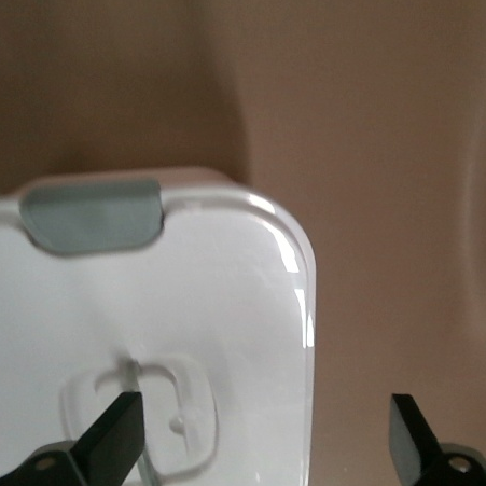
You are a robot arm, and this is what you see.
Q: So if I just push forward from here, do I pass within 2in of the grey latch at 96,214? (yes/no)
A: no
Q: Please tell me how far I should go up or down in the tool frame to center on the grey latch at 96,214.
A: 3.1in up
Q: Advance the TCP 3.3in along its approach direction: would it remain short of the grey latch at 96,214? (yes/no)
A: no
